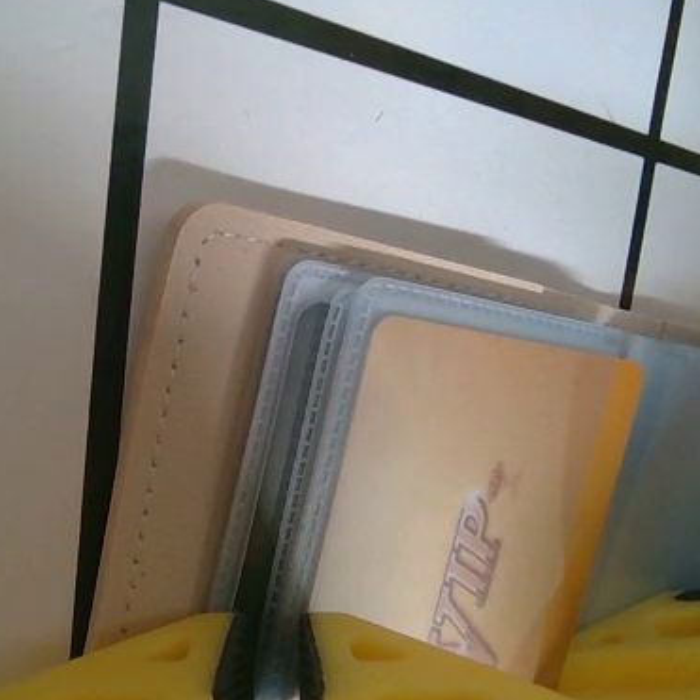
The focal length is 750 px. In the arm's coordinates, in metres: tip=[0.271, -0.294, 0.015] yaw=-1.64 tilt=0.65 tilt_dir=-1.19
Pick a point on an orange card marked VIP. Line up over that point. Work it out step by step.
Orange card marked VIP: at (470, 446)
Where the gripper would land: (269, 645)
Gap right in the image ≈ 0.030 m
Gap up in the image ≈ 0.022 m
Image right, in the arm's axes = (cos(yaw), sin(yaw)) = (cos(-1.64), sin(-1.64)) = (-0.069, -0.998)
Image up, in the arm's axes = (-sin(yaw), cos(yaw)) = (0.998, -0.069)
Move = gap right × image right + gap up × image up = 0.030 × (-0.069, -0.998) + 0.022 × (0.998, -0.069) = (0.020, -0.031) m
Goal = tip + move = (0.271, -0.294) + (0.020, -0.031) = (0.291, -0.325) m
Length of the move = √(0.020² + (-0.031)²) = 0.037 m
Lined up before the move (within 0.02 m)? 0.037 ≥ 0.02, so no
